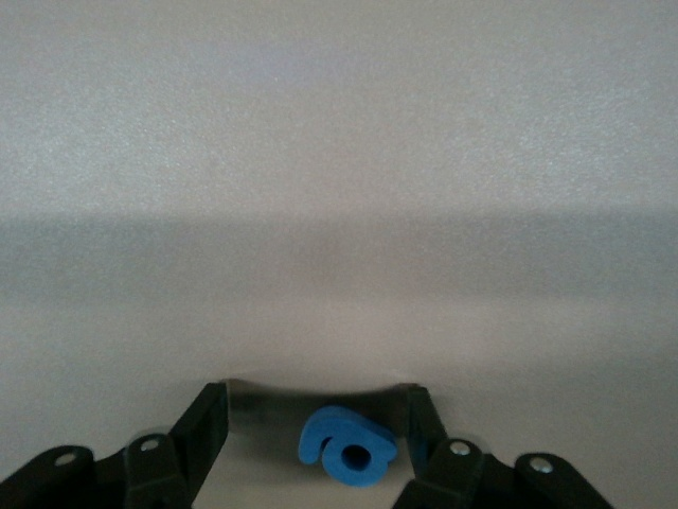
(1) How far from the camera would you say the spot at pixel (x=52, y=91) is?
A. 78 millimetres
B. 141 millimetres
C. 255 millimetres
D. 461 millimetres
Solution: B
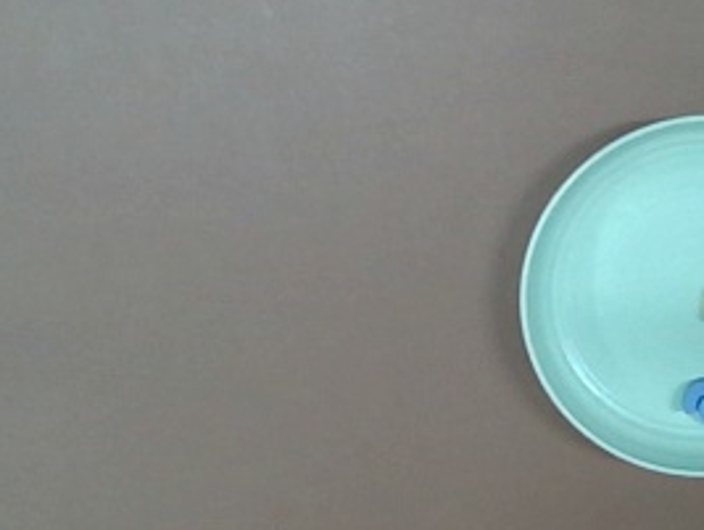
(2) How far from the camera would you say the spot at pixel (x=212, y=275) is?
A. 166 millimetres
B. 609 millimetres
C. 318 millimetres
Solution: B
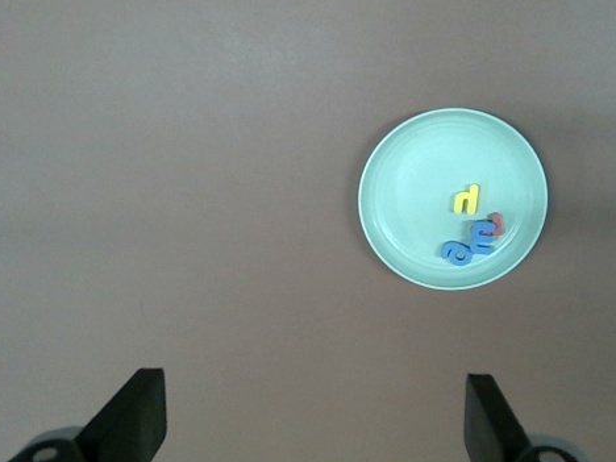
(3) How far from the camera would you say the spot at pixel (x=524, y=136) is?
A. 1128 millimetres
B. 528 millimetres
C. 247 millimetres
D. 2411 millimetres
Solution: B
